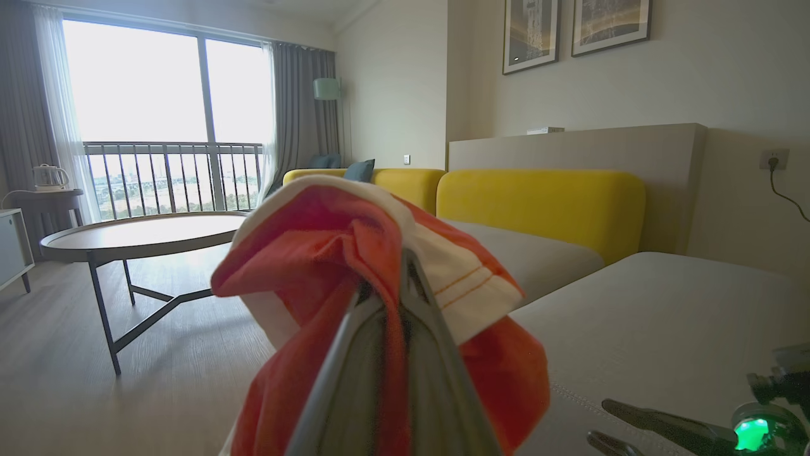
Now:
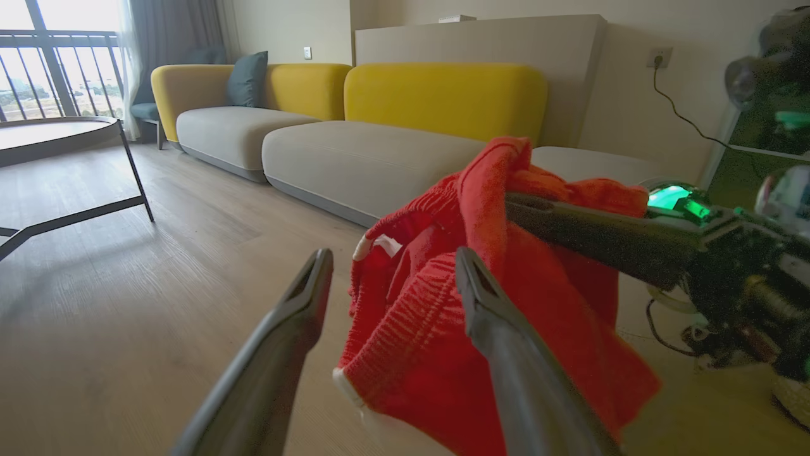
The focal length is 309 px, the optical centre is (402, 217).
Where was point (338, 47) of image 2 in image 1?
[433, 155]
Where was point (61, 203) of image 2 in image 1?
[202, 275]
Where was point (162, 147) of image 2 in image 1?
hidden
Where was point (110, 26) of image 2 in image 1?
[259, 139]
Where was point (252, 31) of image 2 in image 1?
[363, 143]
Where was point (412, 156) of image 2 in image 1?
[504, 259]
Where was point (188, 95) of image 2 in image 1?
hidden
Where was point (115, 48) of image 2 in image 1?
[260, 155]
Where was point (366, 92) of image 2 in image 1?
[458, 194]
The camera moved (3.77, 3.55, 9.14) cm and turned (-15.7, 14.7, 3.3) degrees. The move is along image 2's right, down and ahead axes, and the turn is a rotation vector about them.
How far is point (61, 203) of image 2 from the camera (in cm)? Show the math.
Same point in image 1: (202, 275)
Lens distortion: too large to triangulate
Depth ≈ 149.3 cm
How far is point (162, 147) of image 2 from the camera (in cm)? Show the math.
Same point in image 1: hidden, so can't triangulate
Depth ≈ 246.9 cm
